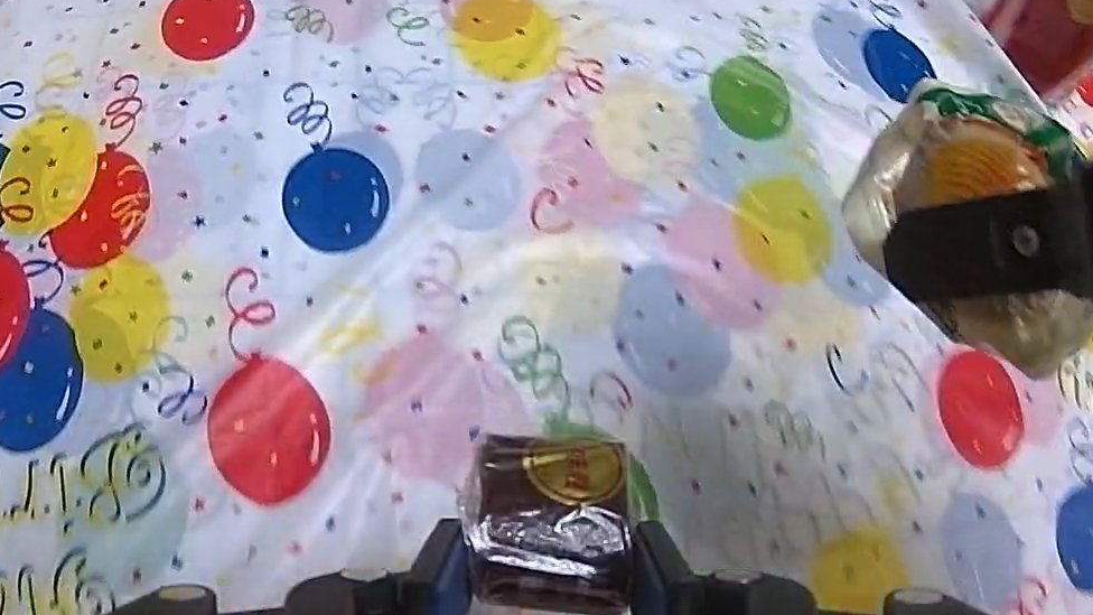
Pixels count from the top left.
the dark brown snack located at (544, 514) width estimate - 30 millimeters
